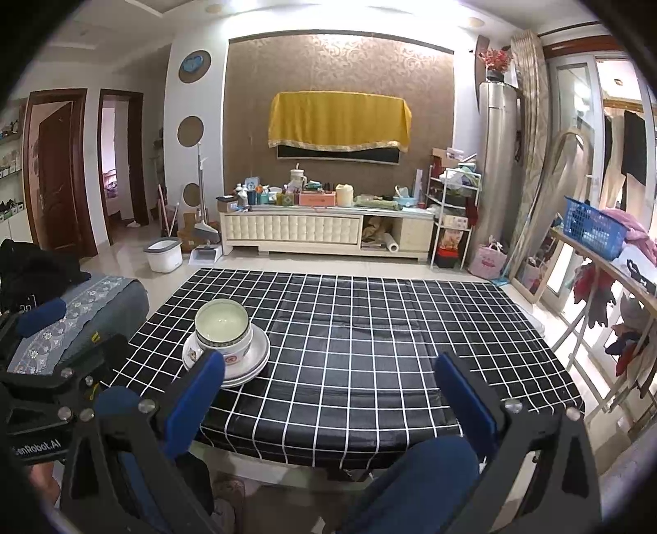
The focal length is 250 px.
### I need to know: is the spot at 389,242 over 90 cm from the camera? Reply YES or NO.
YES.

